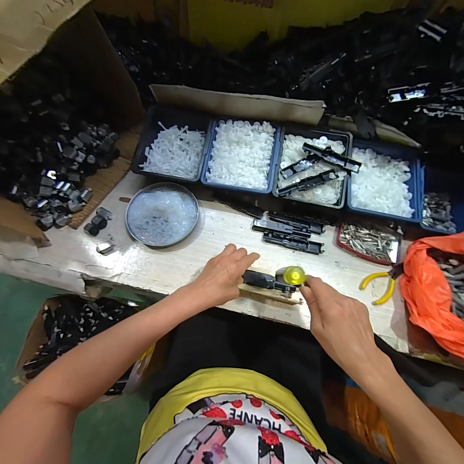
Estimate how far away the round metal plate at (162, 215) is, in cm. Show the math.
Edges: (125, 214), (199, 214)
Actual span ~ 15.4 cm
Span in the image = 199 - 125 = 74 px
Focal length ~ 200 px
Distance from the camera = focal length * actual span / span in the image = 200 * 15.4 / 74 = 41.6 cm
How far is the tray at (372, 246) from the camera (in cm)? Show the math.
Edges: (337, 234), (400, 249)
Actual span ~ 13.5 cm
Span in the image = sqrt((400 - 337)**2 + (249 - 234)**2) = 65 px
Distance from the camera = focal length * actual span / span in the image = 200 * 13.5 / 65 = 41.5 cm
